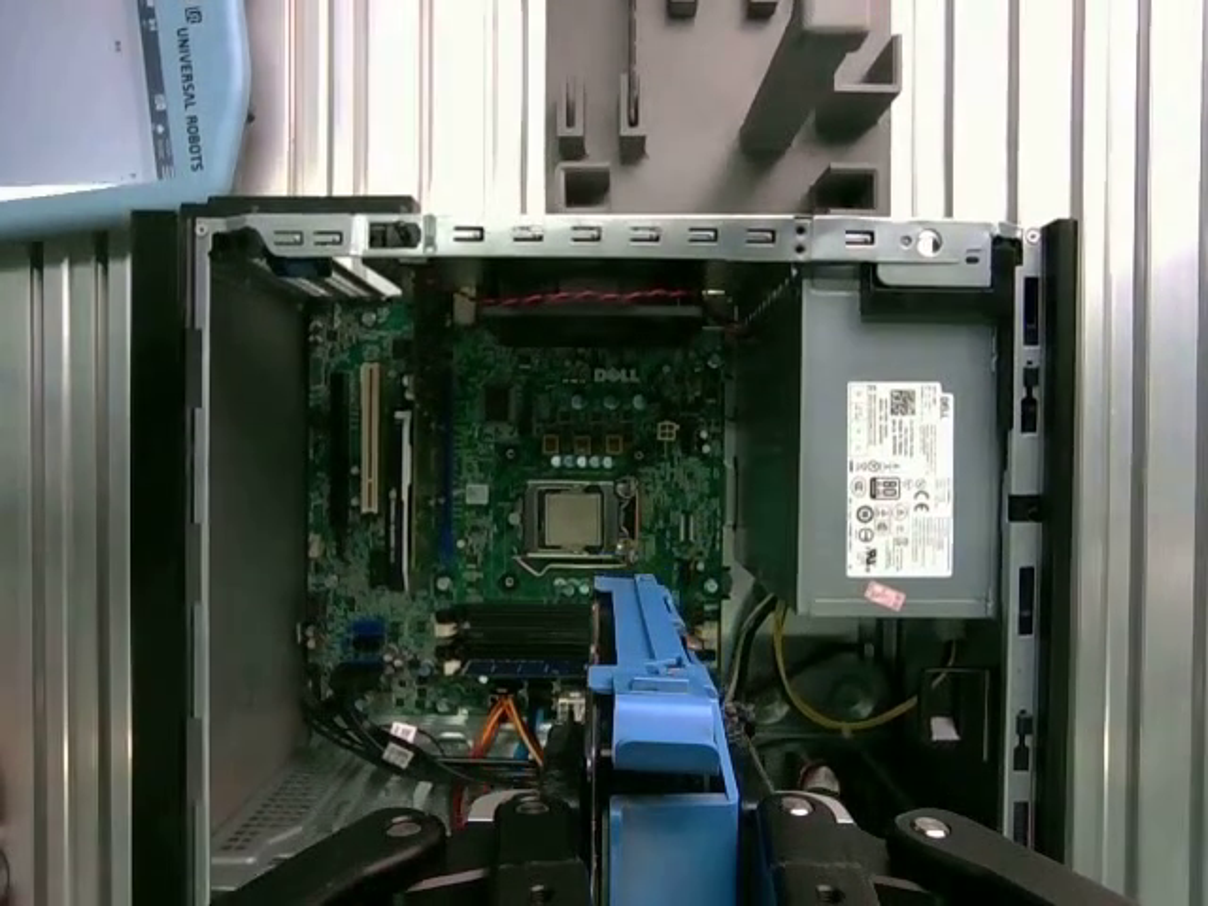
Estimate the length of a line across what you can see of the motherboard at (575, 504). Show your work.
True size ~ 24.1 cm
Edge pixels: (310, 501), (723, 506)
Size in pixels = sqrt((723 - 310)**2 + (506 - 501)**2) = 413 px
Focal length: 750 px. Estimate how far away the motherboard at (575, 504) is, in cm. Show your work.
Depth = focal length * true size / size in pixels = 750 * 24.1 / 413 = 43.8 cm
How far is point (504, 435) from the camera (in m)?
0.44
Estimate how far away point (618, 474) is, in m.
0.43
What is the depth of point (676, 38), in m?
0.44
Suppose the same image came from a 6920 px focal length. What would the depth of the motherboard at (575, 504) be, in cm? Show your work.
Depth = focal length * true size / size in pixels = 6920 * 24.1 / 413 = 403.8 cm
